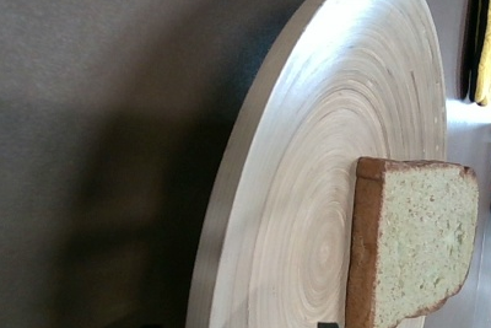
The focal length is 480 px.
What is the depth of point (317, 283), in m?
0.263
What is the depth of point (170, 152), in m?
0.169
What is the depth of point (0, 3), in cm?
11.2
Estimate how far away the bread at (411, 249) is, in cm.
32.2
